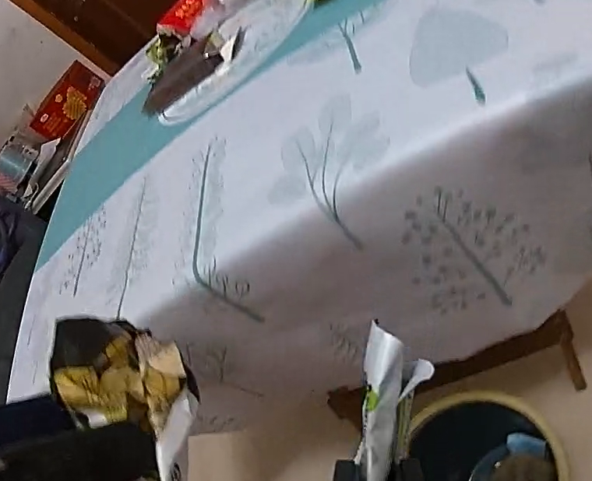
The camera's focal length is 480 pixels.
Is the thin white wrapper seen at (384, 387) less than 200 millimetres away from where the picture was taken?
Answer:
yes
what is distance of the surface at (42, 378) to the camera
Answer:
approximately 390 millimetres
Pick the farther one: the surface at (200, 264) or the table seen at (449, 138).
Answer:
the surface at (200, 264)
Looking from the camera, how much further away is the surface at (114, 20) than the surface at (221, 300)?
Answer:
approximately 1876 millimetres
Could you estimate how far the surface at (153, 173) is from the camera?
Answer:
approximately 416 millimetres
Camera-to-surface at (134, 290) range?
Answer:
approximately 328 millimetres
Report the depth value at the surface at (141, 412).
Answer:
approximately 128 millimetres
